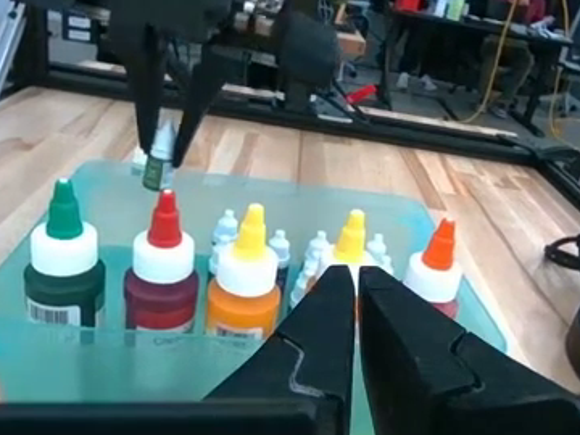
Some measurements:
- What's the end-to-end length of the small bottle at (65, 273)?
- I'd put the small bottle at (65, 273) at 6.1cm.
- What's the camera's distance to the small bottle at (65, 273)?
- Its depth is about 21.6cm.
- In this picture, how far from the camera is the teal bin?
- About 21.8cm.
